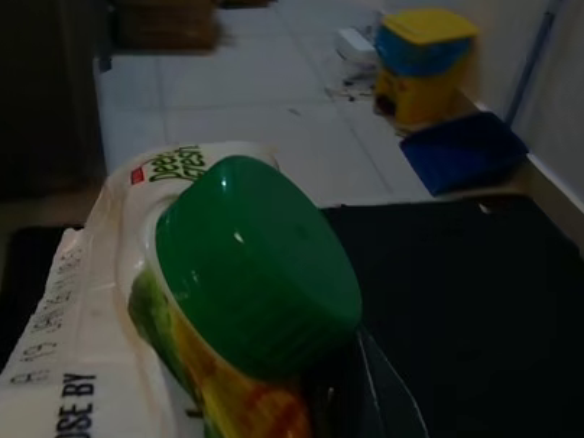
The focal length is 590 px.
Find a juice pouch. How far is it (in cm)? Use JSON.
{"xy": [125, 402], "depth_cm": 6.2}
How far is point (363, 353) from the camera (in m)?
0.07
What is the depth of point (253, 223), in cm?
6.8
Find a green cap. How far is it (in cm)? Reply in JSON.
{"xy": [256, 266], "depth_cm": 6.6}
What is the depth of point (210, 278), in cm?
6.7
